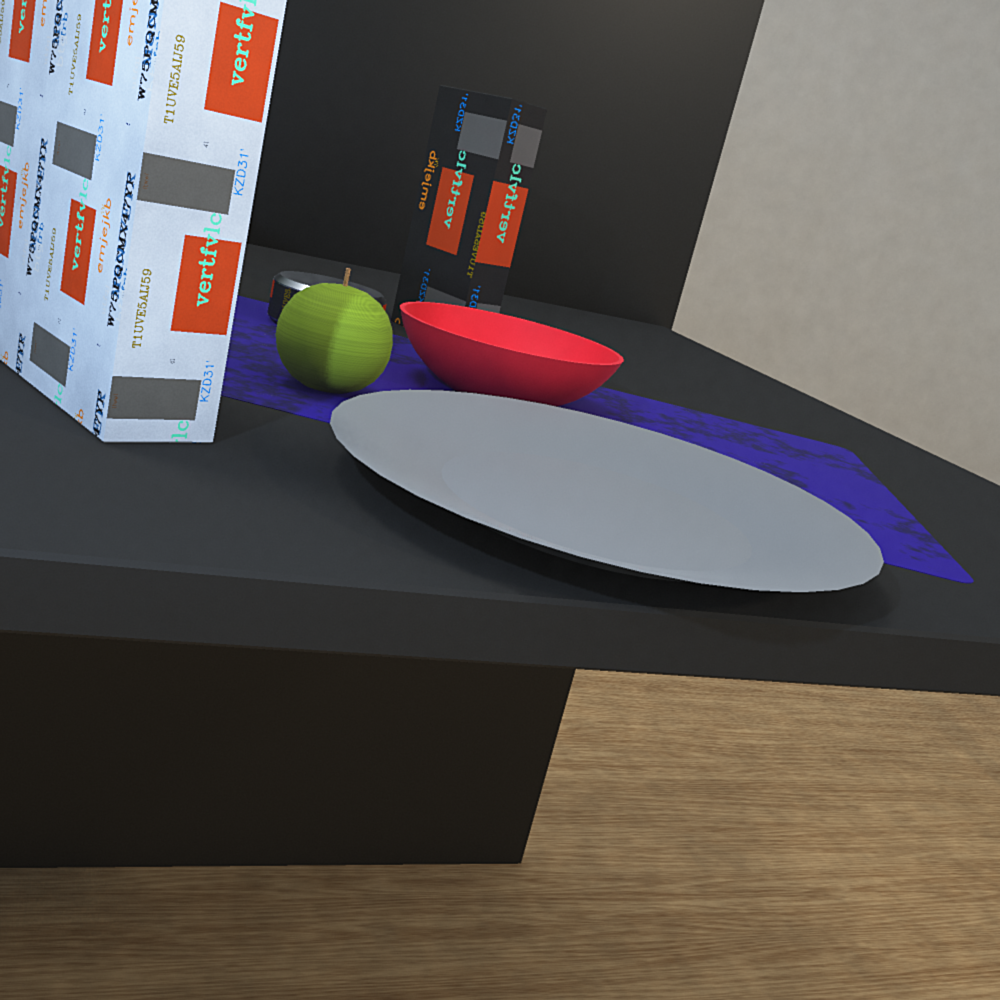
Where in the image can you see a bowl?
(502,364)

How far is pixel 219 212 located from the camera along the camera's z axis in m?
0.47

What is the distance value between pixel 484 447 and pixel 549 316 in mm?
678

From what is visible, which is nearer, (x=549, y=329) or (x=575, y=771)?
(x=549, y=329)

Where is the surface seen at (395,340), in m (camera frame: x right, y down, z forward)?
(-0.082, -0.124, 0.872)

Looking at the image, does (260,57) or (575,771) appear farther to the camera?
(575,771)

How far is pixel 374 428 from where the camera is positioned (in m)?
0.54

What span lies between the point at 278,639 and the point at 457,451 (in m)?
0.21

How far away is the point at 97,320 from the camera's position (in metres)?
0.47

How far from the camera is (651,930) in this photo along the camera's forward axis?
158.9 centimetres

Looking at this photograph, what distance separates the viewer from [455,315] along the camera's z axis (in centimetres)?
81.1

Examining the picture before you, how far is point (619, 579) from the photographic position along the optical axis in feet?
1.52

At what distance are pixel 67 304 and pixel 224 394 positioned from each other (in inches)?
4.50

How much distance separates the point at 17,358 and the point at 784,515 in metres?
0.39

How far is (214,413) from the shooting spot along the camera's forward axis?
0.50 m

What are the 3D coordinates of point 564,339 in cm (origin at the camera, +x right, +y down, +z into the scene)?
(4.7, -11.7, 81.6)

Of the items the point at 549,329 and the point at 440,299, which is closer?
the point at 549,329

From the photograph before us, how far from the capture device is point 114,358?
1.517 feet
